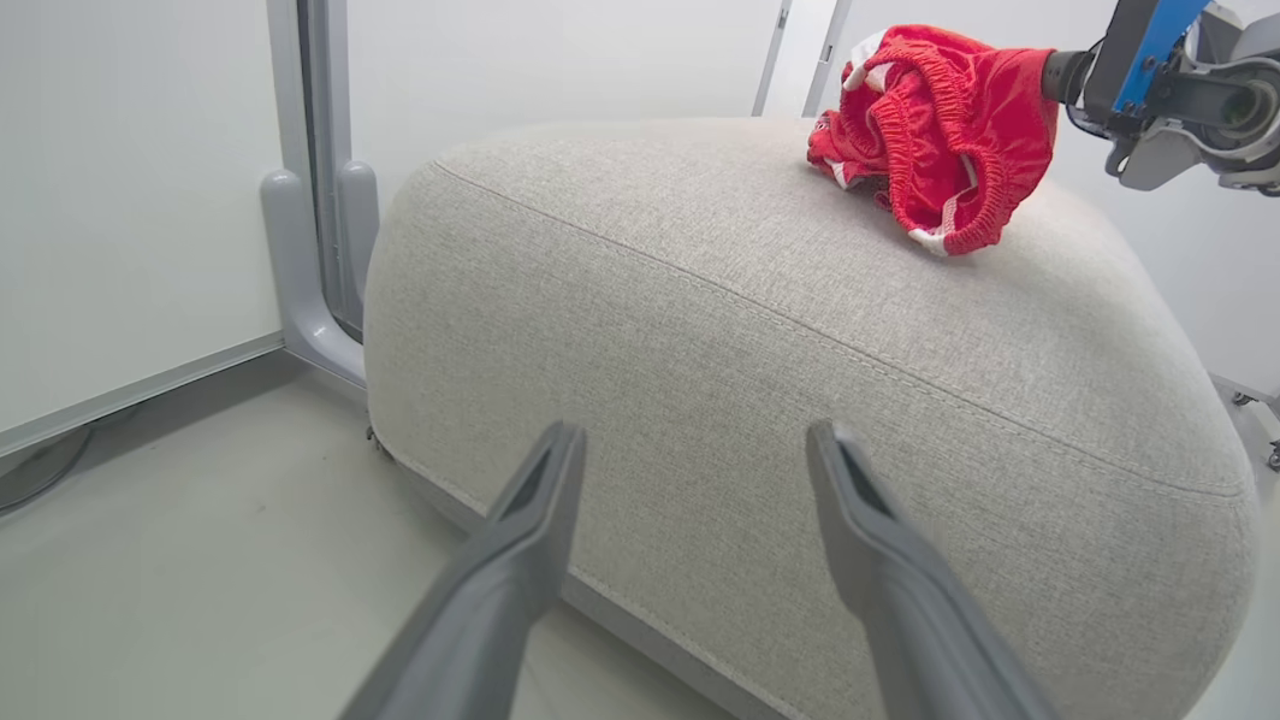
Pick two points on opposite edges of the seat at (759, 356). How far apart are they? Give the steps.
Physical size ≈ 50.1 cm
Opposite edges: (453, 150), (1217, 666)
Size in pixels = √((1217 − 453)² + (666 − 150)²) = 922 px
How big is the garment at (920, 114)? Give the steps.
Physical size ≈ 13.3 cm
Opposite edges: (842, 75), (1042, 175)
Size in pixels = √((1042 − 842)² + (175 − 75)²) = 224 px
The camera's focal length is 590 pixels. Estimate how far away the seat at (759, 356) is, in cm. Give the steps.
Depth = focal length × physical size ÷ size in pixels = 590 × 50.1 ÷ 922 = 32.1 cm
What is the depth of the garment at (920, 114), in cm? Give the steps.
Depth = focal length × physical size ÷ size in pixels = 590 × 13.3 ÷ 224 = 35.0 cm
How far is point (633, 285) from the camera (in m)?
0.31
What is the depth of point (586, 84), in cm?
85.4
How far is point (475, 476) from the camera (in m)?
0.40
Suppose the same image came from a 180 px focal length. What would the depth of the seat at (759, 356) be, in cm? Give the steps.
Depth = focal length × physical size ÷ size in pixels = 180 × 50.1 ÷ 922 = 9.8 cm
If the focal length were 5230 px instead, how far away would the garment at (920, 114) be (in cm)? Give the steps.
Depth = focal length × physical size ÷ size in pixels = 5230 × 13.3 ÷ 224 = 310.5 cm
